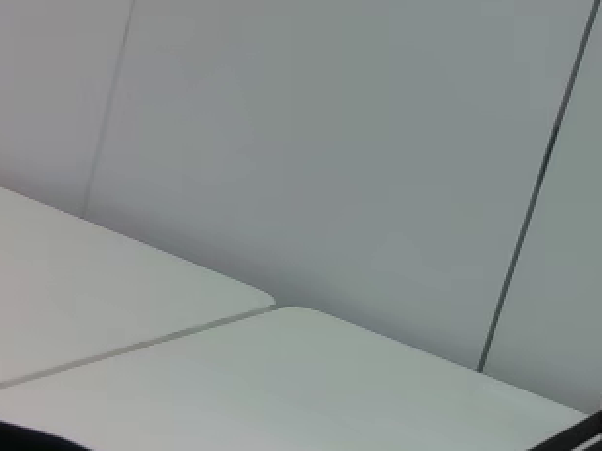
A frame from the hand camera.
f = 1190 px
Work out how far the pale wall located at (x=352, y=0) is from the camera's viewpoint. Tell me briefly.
93.3 centimeters, roughly.

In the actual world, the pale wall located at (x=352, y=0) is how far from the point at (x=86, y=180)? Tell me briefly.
They're about 28.2 centimeters apart.

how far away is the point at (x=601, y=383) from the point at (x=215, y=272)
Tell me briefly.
Best guess: 31.7 centimeters.

